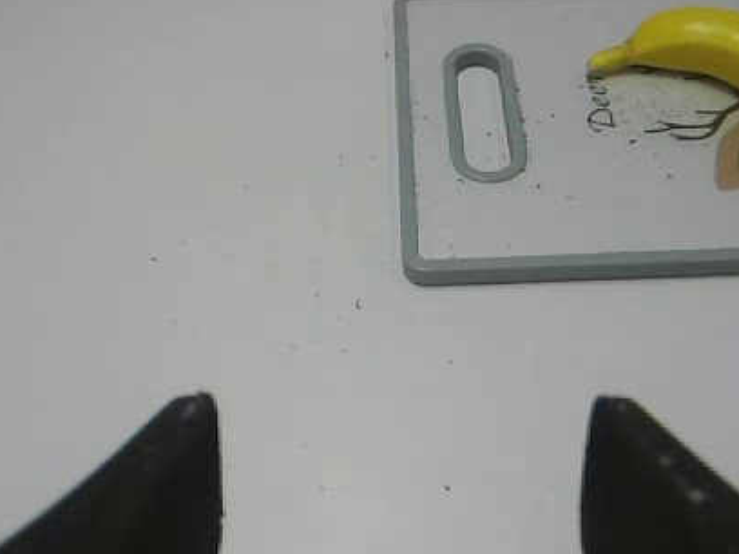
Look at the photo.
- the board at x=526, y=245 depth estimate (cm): 42.5
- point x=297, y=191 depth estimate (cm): 46.1
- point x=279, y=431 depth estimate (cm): 38.0
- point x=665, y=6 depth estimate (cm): 52.6
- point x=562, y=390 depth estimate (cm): 38.3
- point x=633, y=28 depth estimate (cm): 51.6
